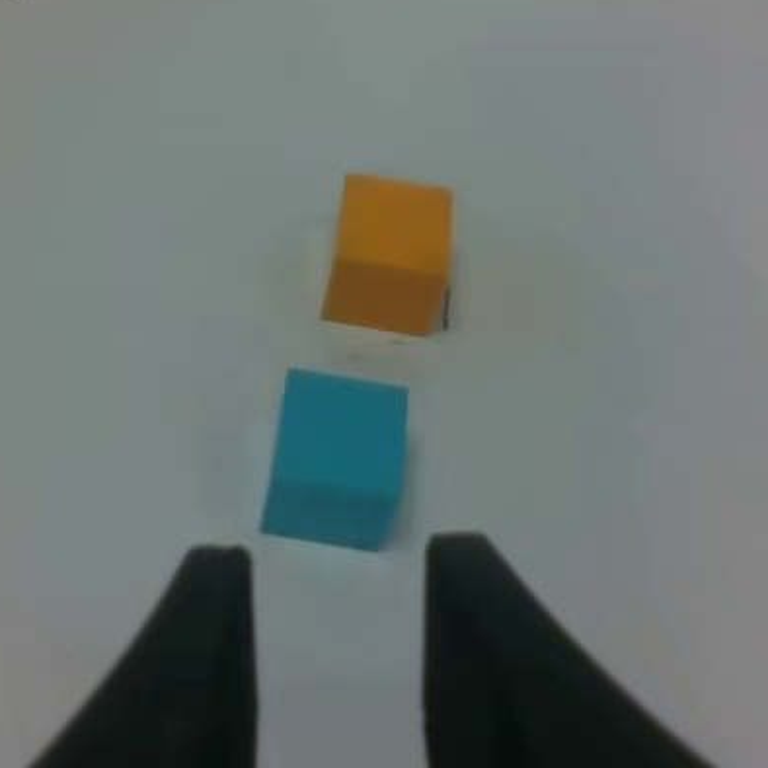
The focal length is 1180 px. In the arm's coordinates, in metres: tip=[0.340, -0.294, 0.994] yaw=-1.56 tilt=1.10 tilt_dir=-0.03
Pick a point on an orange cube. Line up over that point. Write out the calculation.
Orange cube: pixel (392, 250)
Going straight down, the gripper lands: below the image
Error right in the image ≈ 0.058 m
Error up in the image ≈ 0.223 m
Image right, in the arm's axes = (cos(yaw), sin(yaw)) = (cos(-1.56), sin(-1.56)) = (0.011, -1.000)
Image up, in the arm's axes = (-sin(yaw), cos(yaw)) = (1.000, 0.011)
Move = error right × image right + error up × image up = 0.058 × (0.011, -1.000) + 0.223 × (1.000, 0.011) = (0.224, -0.056) m
New position = tip + move = (0.340, -0.294) + (0.224, -0.056) = (0.564, -0.350) m
Length of the move = √(0.224² + (-0.056)²) = 0.231 m
Lined up before the move (within 0.02 m)? 0.231 ≥ 0.02, so no
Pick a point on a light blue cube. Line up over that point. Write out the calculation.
Light blue cube: pixel (338, 457)
Going straight down, the gripper lands: below the image
Error right in the image ≈ 0.037 m
Error up in the image ≈ 0.142 m
Image right, in the arm's axes = (cos(yaw), sin(yaw)) = (cos(-1.56), sin(-1.56)) = (0.011, -1.000)
Image up, in the arm's axes = (-sin(yaw), cos(yaw)) = (1.000, 0.011)
Move = error right × image right + error up × image up = 0.037 × (0.011, -1.000) + 0.142 × (1.000, 0.011) = (0.142, -0.035) m
New position = tip + move = (0.340, -0.294) + (0.142, -0.035) = (0.482, -0.329) m
Length of the move = √(0.142² + (-0.035)²) = 0.146 m
Lined up before the move (within 0.02 m)? 0.146 ≥ 0.02, so no
